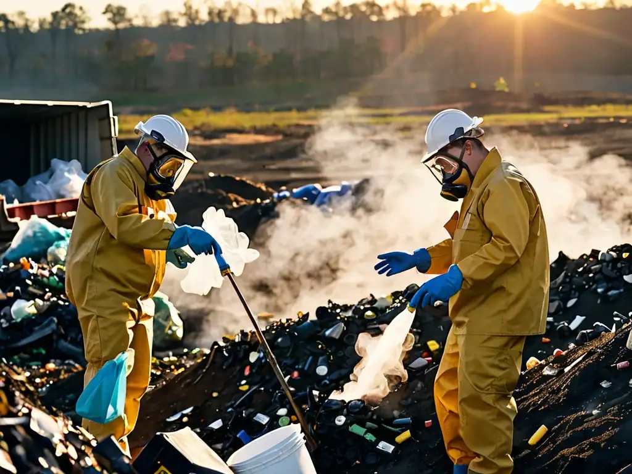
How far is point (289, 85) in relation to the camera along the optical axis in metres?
24.2

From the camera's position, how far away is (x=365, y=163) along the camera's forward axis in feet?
64.6

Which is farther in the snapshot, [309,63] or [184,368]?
[309,63]

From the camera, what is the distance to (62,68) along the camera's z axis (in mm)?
26016

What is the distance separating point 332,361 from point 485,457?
2.45 metres

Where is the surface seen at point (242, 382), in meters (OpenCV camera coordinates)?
(-0.56, 1.11, 6.20)

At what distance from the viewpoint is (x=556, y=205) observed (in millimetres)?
11219

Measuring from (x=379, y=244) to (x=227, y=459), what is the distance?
678 centimetres

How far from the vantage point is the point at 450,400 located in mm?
3975

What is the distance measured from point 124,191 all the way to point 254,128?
1843 cm

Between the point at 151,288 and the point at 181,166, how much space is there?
67 cm

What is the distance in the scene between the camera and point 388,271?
428 centimetres

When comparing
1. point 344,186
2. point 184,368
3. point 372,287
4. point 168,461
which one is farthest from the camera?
point 344,186

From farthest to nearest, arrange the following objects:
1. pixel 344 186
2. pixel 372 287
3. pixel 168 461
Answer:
pixel 344 186 → pixel 372 287 → pixel 168 461

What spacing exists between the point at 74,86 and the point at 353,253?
661 inches

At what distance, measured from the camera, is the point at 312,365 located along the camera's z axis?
6062mm

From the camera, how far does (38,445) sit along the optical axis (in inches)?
102

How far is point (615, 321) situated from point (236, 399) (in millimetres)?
2884

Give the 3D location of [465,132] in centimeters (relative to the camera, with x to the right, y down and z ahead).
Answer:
(72, -51, 395)

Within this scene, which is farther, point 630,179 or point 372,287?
point 630,179

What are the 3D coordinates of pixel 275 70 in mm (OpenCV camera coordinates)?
(-1234, -5096, 24859)

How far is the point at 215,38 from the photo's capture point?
27281 millimetres

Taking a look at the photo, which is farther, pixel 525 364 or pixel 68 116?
pixel 68 116
